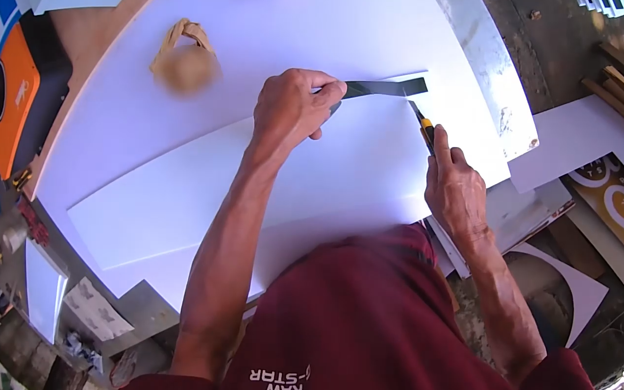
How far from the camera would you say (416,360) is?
204 mm

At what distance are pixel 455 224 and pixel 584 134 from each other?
1122mm

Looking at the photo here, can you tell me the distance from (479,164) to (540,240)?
2.556 ft

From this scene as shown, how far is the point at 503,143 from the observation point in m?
0.43

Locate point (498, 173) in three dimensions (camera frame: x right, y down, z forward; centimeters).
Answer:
(31.9, -4.8, 45.0)

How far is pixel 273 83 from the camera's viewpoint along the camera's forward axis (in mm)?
320

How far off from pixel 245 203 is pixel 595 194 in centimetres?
124.9

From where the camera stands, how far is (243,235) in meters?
0.30

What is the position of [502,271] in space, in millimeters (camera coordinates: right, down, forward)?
(245, 93, 324)

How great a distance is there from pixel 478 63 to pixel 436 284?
34.5cm

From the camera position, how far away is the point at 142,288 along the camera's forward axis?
690 mm

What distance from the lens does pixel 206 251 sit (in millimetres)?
300

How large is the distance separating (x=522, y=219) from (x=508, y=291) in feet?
2.91

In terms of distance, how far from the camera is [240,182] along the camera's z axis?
295mm

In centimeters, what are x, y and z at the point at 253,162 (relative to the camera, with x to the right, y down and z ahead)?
(-5.8, -3.3, 29.4)

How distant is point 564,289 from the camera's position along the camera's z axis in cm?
72.0

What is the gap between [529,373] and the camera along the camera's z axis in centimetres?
24.4

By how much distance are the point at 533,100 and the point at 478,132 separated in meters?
0.93
